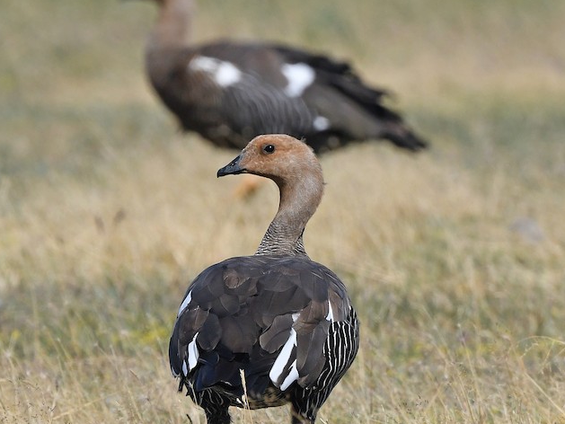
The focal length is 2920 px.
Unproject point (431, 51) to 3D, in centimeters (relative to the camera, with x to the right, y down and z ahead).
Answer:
(273, -294, 5356)

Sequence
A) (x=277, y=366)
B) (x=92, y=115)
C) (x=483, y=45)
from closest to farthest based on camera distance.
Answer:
(x=277, y=366)
(x=92, y=115)
(x=483, y=45)

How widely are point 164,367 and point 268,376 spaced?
5.36 metres

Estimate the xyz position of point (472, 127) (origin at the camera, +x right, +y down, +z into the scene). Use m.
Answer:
(2.61, -1.17, 40.16)

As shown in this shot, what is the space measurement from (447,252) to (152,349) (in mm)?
4977

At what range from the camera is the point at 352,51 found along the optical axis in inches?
2164

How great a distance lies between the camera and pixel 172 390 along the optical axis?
1523cm

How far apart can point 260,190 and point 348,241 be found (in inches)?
163

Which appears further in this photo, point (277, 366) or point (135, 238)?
point (135, 238)

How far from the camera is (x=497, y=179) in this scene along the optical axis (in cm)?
2696

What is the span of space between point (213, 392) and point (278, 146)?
2.99 metres

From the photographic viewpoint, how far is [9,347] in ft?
57.0

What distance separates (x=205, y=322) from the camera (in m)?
11.4

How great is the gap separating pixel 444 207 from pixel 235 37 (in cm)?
3206

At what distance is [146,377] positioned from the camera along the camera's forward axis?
52.2 ft

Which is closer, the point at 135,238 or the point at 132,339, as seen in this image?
the point at 132,339

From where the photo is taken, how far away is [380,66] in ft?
173

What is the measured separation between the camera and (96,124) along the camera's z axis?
1628 inches

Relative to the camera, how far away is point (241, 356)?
11.2 meters

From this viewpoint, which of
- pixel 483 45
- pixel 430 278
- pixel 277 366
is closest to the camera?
pixel 277 366

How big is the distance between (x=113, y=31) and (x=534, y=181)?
3111 centimetres

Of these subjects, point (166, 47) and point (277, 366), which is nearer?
point (277, 366)

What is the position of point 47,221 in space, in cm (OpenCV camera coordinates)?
(-196, 8, 2424)
